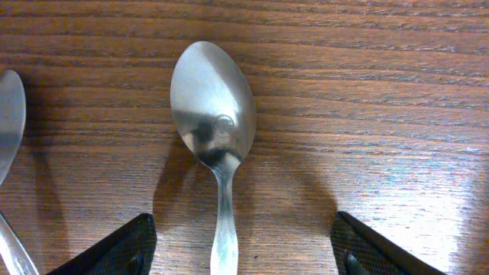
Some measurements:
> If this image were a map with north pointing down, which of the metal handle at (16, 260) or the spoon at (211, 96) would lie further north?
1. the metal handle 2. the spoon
1
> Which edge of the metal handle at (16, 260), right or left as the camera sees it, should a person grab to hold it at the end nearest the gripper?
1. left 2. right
2
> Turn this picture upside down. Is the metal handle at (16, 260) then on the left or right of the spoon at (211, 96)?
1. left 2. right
2
